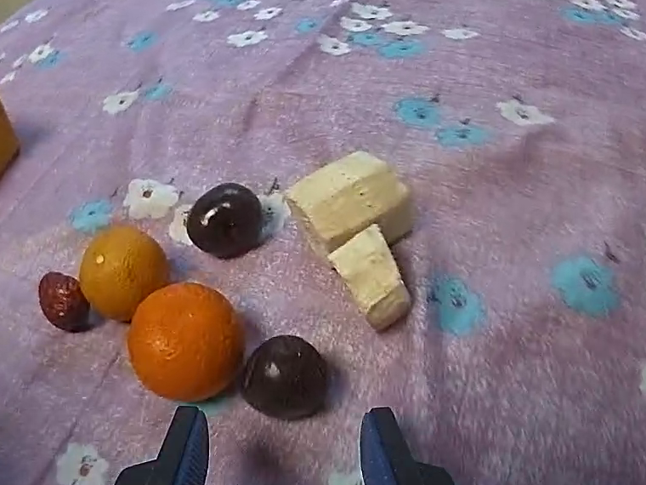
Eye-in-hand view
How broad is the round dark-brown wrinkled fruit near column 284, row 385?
23 millimetres.
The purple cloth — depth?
139 millimetres.
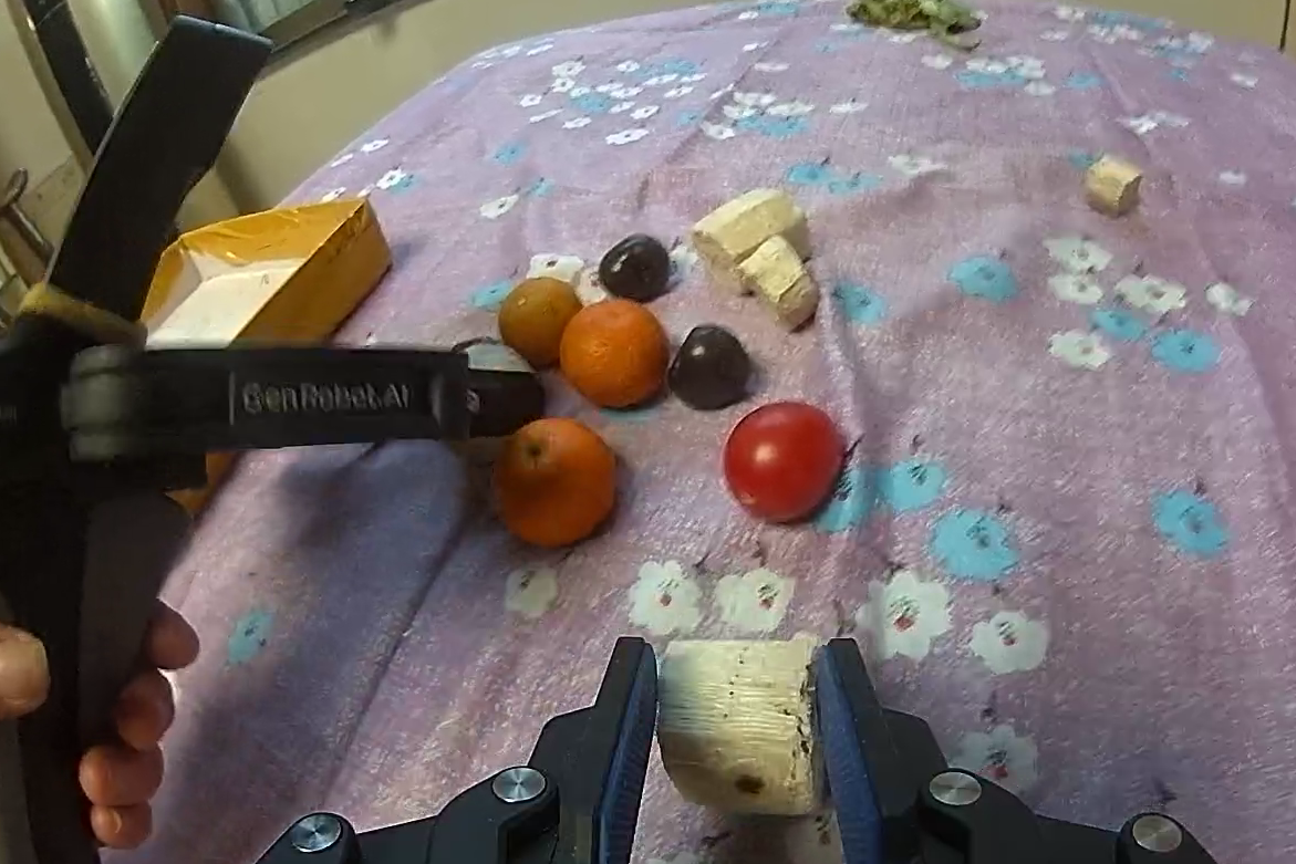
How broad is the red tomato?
29 millimetres.
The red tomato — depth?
163 millimetres.
